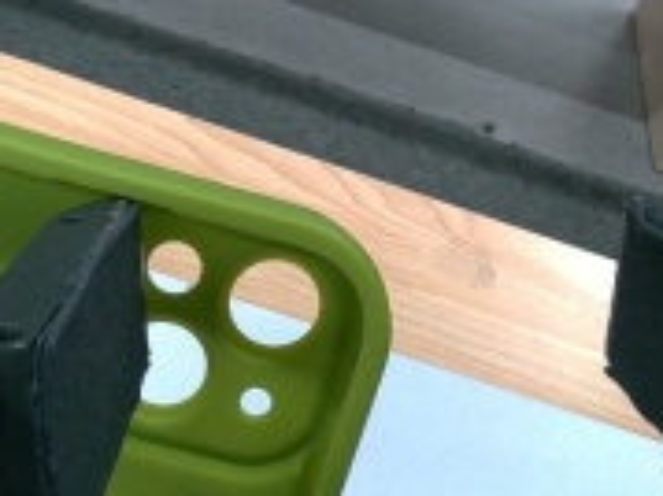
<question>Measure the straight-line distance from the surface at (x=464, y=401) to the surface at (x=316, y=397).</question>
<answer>135 millimeters</answer>
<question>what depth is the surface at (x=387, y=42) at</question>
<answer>1529 millimeters</answer>
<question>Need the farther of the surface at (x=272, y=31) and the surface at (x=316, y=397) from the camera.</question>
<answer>the surface at (x=272, y=31)</answer>
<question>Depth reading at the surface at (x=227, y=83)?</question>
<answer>1341 millimeters</answer>
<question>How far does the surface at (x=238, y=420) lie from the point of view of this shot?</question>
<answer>129 millimeters</answer>
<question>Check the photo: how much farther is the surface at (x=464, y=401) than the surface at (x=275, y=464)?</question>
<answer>118 millimeters</answer>
